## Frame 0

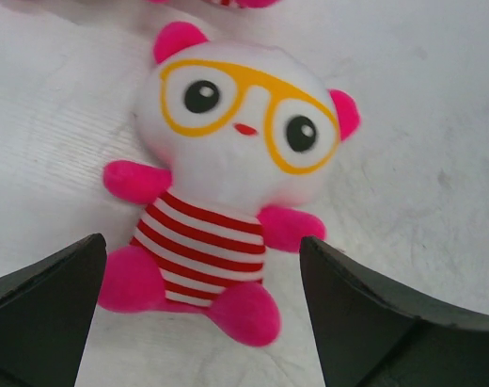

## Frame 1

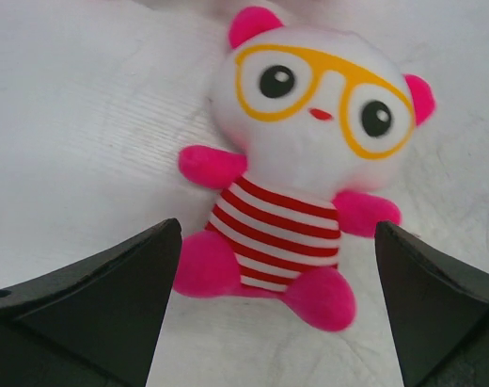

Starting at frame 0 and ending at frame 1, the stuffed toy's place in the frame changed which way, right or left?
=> right
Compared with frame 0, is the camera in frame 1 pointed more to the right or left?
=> left
